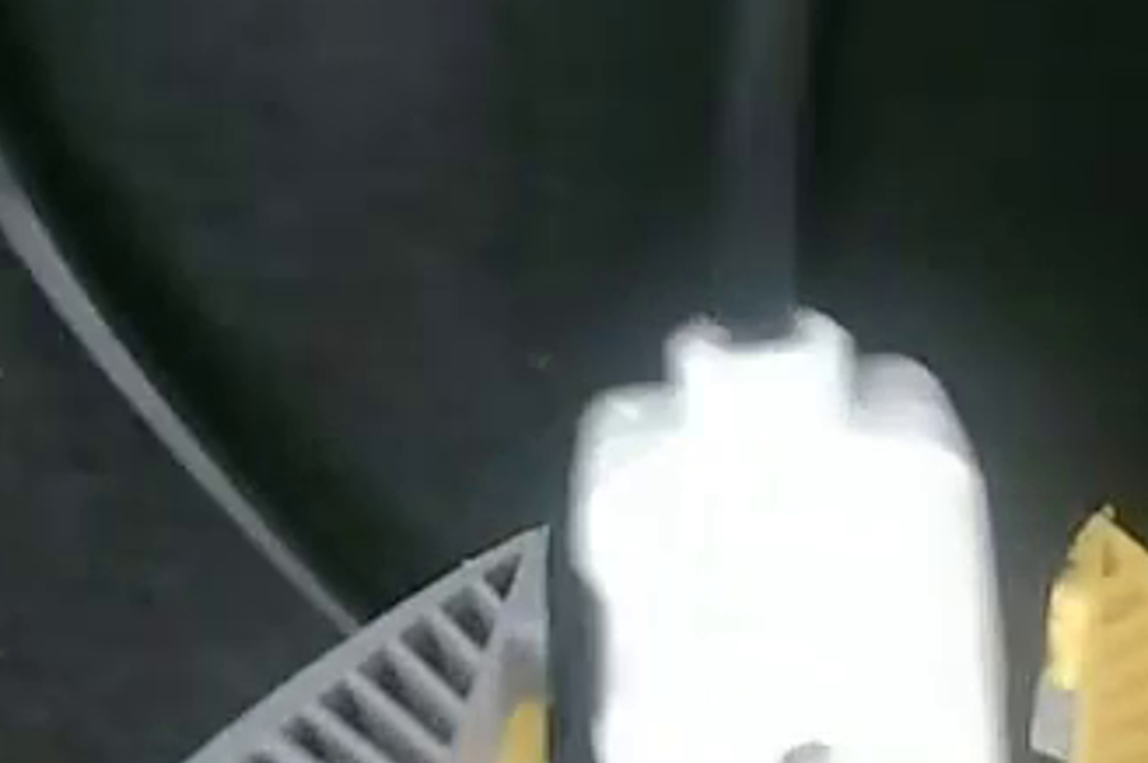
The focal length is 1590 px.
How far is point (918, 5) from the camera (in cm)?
11.0
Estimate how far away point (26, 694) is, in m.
0.134
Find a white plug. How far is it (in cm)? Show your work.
Pixel: (778, 505)
Opposite edges: (600, 678), (997, 631)
Apparent size = √((997 - 600)² + (678 - 631)²) = 400 px
Real size ≈ 2.7 cm
Distance = focal length × real size / apparent size = 1590 × 2.7 / 400 = 10.7 cm
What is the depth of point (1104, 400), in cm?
12.5
